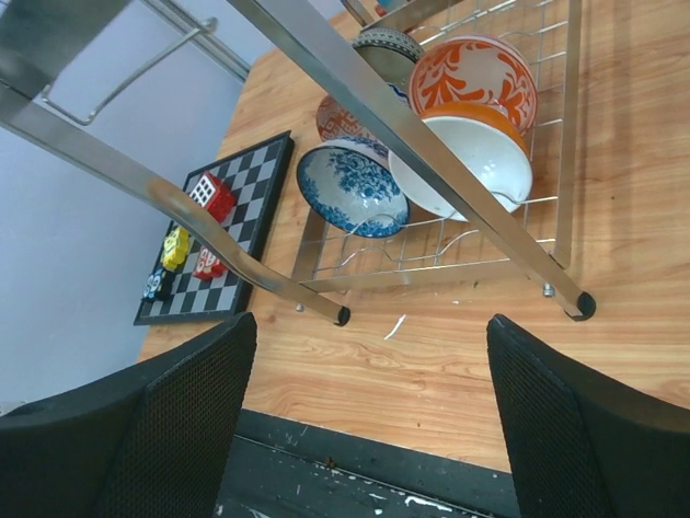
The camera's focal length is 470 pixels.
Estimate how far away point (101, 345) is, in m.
0.82
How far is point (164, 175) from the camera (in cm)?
91.8
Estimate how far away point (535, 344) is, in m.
0.11
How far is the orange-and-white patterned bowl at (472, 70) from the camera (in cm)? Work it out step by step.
True span ≈ 10.6 cm
Opposite edges: (415, 68), (536, 89)
Apparent span = √((536 - 415)² + (89 - 68)²) = 123 px
Distance from the camera = focal length · true span / apparent span = 470 · 10.6 / 123 = 40.5 cm
